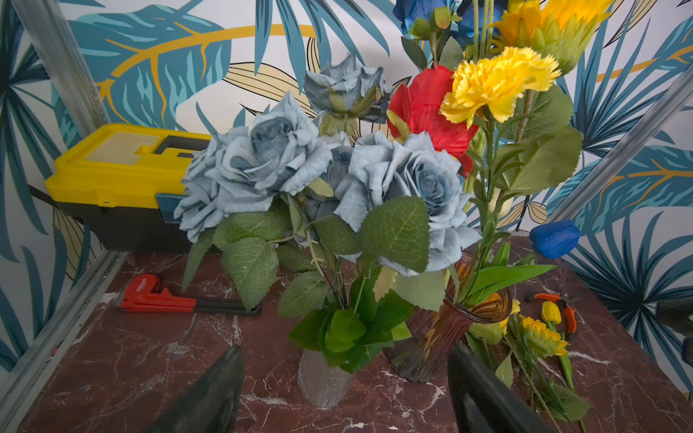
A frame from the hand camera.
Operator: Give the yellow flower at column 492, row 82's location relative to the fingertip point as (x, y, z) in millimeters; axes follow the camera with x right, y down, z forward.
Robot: (94, -131, 61)
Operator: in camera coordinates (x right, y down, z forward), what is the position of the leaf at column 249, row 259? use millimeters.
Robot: (-63, 27, 158)
